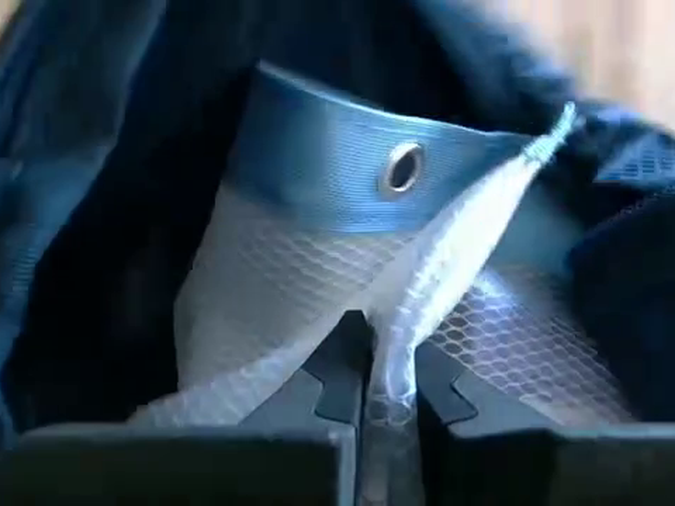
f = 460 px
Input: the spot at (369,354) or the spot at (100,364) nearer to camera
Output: the spot at (369,354)
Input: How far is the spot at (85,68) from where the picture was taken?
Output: around 158 mm
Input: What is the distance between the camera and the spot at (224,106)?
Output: around 163 mm
